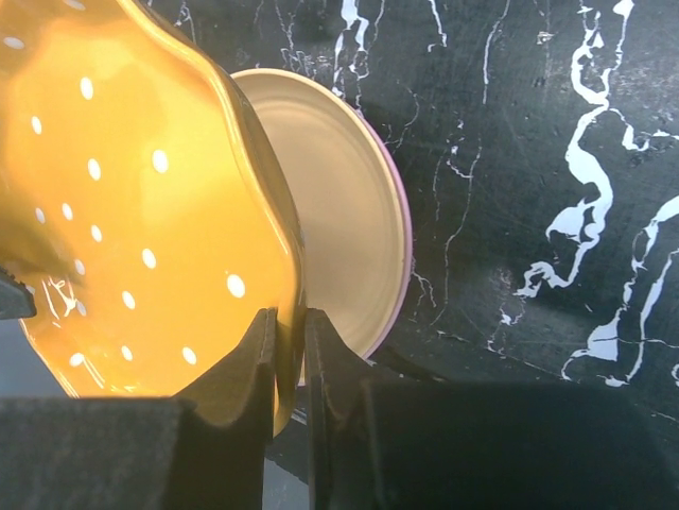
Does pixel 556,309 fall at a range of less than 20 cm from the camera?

no

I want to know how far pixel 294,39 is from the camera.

I'd say 30.2 cm.

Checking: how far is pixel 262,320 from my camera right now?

Pixel 262,320 sits about 12.9 cm away.

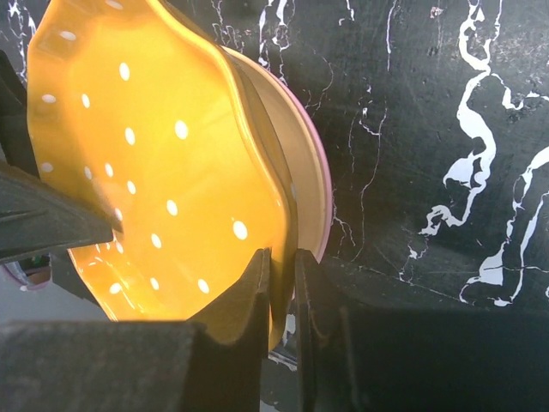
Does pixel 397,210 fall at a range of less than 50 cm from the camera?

yes

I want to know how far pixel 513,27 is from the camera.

I'd say 18.7 cm.

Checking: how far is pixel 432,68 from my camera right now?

Pixel 432,68 sits about 21.1 cm away.

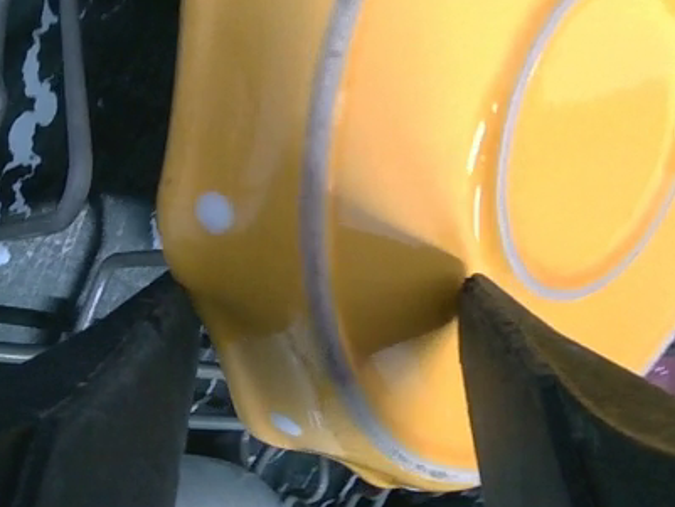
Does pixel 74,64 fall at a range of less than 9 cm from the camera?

no

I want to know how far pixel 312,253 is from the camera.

I'd say 11.3 cm.

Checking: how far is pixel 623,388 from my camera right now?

Pixel 623,388 sits about 8.8 cm away.

